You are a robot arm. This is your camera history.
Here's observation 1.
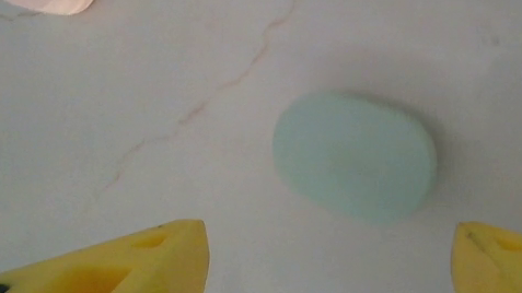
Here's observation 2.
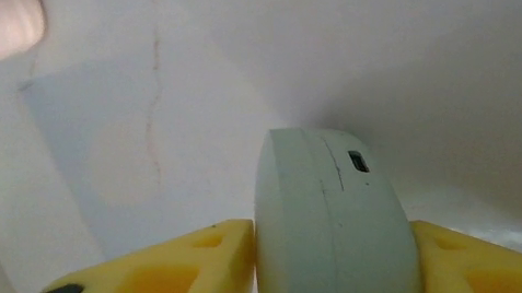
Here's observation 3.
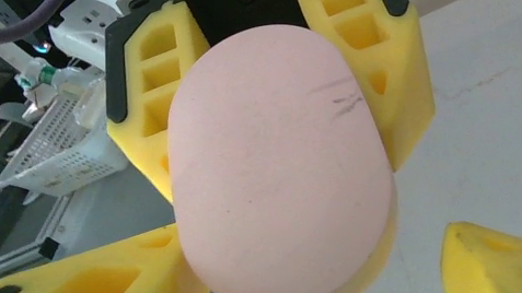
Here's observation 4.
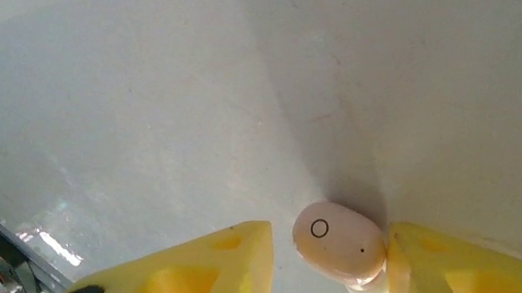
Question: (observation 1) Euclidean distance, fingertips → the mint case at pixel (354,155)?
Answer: 0.06 metres

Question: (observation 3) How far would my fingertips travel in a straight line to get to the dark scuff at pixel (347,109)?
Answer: 0.03 metres

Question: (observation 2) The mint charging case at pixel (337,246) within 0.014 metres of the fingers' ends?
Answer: No

